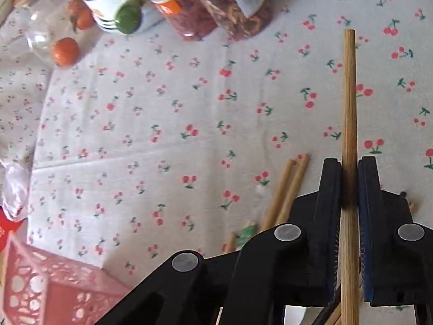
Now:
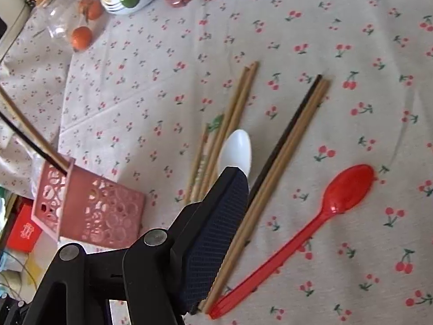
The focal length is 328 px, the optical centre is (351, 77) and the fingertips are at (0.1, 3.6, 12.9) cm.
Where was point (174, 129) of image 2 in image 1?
[183, 223]
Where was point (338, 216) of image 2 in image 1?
out of view
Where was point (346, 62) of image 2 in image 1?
out of view
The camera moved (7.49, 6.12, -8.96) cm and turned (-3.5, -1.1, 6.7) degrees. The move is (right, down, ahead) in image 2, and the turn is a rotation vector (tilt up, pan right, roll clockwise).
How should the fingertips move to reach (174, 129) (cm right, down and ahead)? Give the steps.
Match in image 1: (183, 223)
Lens distortion: too large to triangulate
Depth ≈ 31.4 cm
Right of the camera ≈ -19.1 cm
Down from the camera ≈ 5.6 cm
From the fingertips = (right, down, depth) - fingertips = (-19.1, 5.6, 31.4) - (0.1, 3.6, 12.9) = (-19.2, 2.0, 18.5) cm
Between the fingers? no
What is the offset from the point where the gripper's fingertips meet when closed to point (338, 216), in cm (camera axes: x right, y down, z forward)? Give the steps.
Match in image 1: out of view, so can't triangulate
Depth ≈ 23.2 cm
Right of the camera ≈ -1.0 cm
Down from the camera ≈ 10.5 cm
From the fingertips = (right, down, depth) - fingertips = (-1.0, 10.5, 23.2) - (0.1, 3.6, 12.9) = (-1.1, 6.9, 10.3) cm
Between the fingers? no
